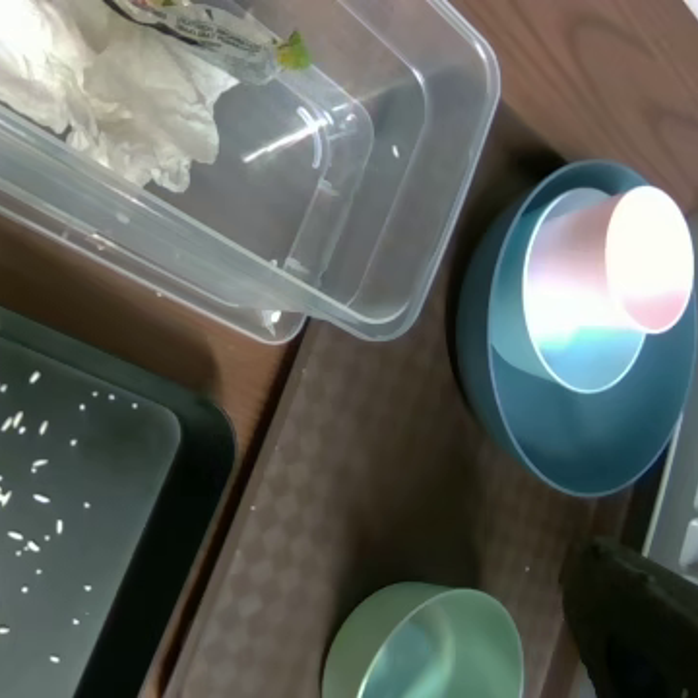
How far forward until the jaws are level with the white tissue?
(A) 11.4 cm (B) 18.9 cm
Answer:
(B) 18.9 cm
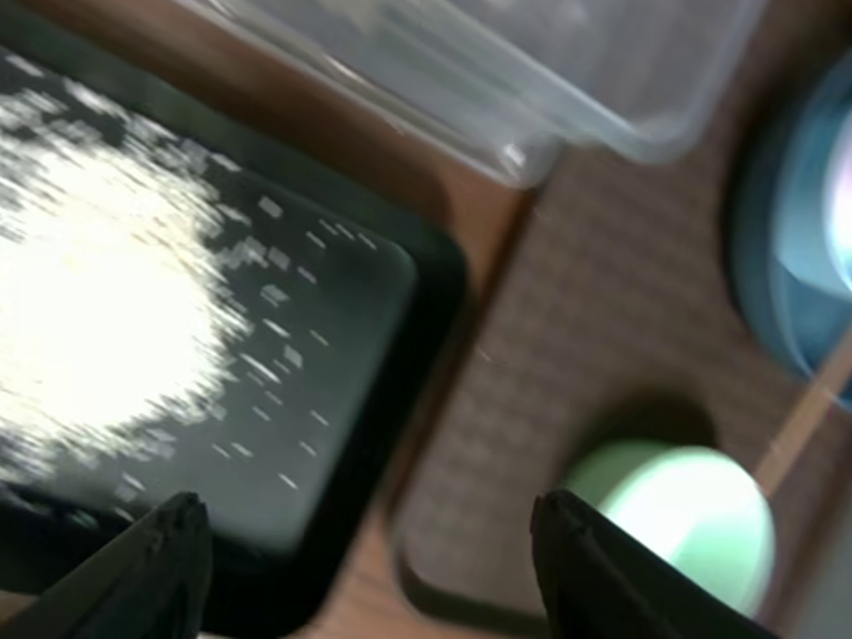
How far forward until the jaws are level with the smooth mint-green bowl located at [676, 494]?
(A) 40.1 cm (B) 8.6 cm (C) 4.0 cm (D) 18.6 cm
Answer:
(D) 18.6 cm
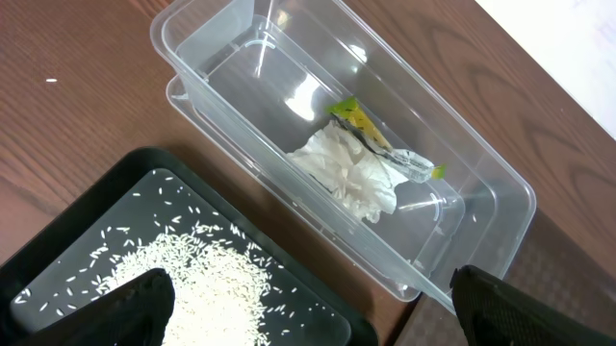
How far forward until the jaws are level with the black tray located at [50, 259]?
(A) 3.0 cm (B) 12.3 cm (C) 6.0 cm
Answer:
(B) 12.3 cm
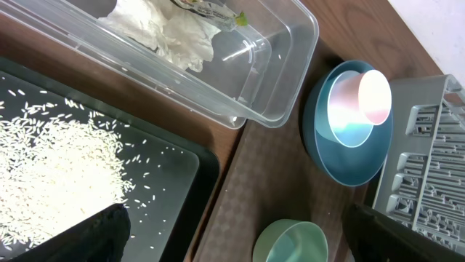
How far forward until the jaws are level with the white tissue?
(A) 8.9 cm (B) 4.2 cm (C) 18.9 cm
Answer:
(C) 18.9 cm
